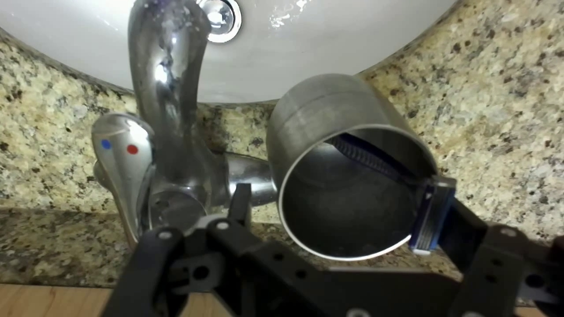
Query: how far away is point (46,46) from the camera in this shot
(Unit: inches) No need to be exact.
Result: 9 in.
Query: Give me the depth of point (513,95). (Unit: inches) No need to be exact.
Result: 10 in.
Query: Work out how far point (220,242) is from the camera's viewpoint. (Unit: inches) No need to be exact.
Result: 4 in.
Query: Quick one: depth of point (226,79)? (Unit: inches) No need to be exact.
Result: 15 in.
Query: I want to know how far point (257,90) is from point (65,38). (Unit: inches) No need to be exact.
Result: 7 in.
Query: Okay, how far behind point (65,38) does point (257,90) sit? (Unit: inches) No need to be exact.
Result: 5 in.
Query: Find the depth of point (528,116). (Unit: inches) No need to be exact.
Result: 10 in.
